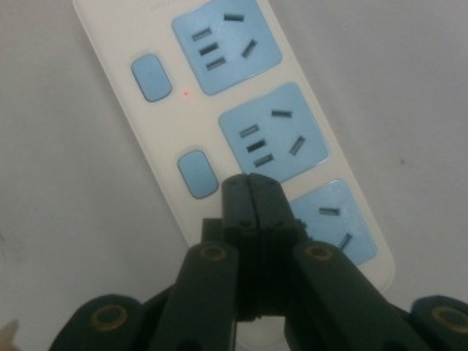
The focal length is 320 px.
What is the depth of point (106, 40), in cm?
12.6
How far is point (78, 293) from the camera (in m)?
0.15
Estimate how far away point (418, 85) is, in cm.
15.6
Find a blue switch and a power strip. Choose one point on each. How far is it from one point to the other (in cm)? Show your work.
Blue switch: pixel (150, 76), depth ≈ 12.6 cm
Power strip: pixel (214, 92), depth ≈ 12.6 cm
Difference in the image plane ≈ 2.6 cm
Depth difference = 12.6 - 12.6 = 0.0 cm
Straight-line distance = √(difference in the image plane² + depth difference²) = √(2.6² + 0.0²) = 2.6 cm
